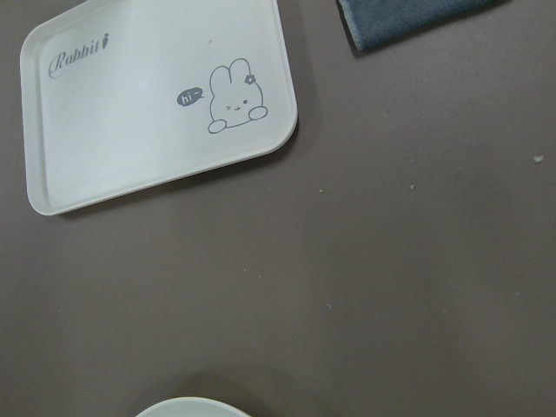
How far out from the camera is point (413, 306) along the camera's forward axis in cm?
29.7

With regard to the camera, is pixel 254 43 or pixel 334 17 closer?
pixel 334 17

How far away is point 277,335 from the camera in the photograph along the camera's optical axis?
0.329 m

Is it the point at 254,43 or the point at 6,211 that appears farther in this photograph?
the point at 6,211

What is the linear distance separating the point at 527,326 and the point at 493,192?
0.094m

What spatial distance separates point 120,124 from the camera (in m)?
0.409

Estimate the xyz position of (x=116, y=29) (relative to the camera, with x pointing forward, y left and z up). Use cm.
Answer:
(42.6, 17.2, 18.8)

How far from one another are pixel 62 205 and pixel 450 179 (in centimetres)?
37.3

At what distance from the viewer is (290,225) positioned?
33.6 centimetres

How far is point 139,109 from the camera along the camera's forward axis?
0.403 meters

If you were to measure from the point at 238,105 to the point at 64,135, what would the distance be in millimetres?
207

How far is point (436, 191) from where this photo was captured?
300mm

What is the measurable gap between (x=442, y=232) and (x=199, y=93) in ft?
0.814

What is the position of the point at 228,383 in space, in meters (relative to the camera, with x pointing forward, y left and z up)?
(0.339, 0.043, -0.149)

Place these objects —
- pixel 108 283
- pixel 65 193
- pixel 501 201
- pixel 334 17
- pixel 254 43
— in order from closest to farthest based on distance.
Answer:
1. pixel 501 201
2. pixel 334 17
3. pixel 254 43
4. pixel 108 283
5. pixel 65 193

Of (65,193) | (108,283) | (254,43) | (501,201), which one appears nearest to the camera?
(501,201)

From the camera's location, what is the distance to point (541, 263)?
0.273m

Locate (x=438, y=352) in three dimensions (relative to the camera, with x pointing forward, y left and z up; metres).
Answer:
(0.288, -0.114, -0.104)

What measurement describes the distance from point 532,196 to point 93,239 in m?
0.387

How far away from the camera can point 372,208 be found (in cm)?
31.5

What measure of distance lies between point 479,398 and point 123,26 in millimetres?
466

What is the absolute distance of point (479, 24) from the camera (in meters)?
0.304

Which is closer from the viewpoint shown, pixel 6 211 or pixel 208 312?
pixel 208 312
